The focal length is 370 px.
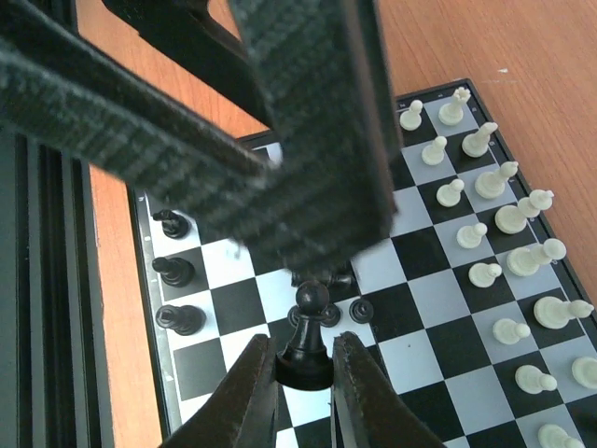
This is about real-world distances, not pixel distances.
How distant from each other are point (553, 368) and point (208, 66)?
255mm

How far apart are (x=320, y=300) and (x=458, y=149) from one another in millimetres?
228

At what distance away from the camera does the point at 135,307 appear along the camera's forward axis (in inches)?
10.14

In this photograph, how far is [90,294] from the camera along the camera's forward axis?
282 mm

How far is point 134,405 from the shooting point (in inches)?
9.33

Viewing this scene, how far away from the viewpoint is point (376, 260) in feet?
0.807

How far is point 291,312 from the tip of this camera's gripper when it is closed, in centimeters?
13.9

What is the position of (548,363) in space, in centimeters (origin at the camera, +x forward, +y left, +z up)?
(22.2, -15.3, -8.6)

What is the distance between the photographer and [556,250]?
0.672ft

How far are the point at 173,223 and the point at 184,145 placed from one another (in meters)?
0.215

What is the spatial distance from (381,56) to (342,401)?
0.220 ft

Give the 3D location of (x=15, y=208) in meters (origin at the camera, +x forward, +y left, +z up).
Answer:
(0.285, 0.223, 0.012)

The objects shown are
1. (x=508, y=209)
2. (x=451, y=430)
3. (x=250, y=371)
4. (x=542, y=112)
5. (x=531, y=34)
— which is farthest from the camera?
(x=531, y=34)

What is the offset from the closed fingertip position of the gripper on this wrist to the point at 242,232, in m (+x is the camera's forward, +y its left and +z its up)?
(-0.048, 0.008, 0.033)

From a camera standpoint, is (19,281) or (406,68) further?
(406,68)

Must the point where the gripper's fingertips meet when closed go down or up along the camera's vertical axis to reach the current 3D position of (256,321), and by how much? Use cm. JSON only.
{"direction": "down", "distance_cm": 3.0}

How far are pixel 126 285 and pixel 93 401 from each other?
0.083 metres

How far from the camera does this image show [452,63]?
317 mm

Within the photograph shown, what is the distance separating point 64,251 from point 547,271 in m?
0.355

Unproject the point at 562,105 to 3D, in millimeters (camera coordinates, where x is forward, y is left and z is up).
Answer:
(299, -218, 97)

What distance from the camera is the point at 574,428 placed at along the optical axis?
0.691 feet

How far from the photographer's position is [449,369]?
0.731 ft

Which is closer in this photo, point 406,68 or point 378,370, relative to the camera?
point 378,370

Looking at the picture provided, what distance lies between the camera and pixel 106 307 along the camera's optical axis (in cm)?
25.8

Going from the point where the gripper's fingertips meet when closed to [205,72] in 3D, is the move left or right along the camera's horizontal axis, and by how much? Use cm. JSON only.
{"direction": "left", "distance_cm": 2.4}

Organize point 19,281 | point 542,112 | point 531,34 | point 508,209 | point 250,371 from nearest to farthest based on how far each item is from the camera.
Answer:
point 250,371, point 508,209, point 19,281, point 542,112, point 531,34

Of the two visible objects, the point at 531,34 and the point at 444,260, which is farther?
the point at 531,34
